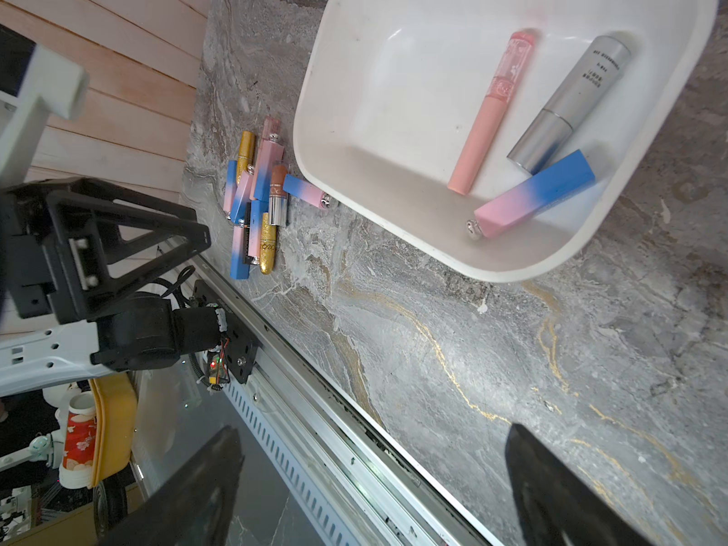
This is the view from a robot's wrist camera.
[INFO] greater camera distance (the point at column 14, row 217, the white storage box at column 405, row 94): The white storage box at column 405, row 94.
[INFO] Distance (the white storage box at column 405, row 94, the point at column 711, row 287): 24.9 centimeters.
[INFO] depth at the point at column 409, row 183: 27.4 centimeters.
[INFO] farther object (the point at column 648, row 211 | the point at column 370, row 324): The point at column 370, row 324.
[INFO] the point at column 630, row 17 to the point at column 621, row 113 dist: 5.1 centimeters.
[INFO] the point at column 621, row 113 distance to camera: 17.5 centimeters.
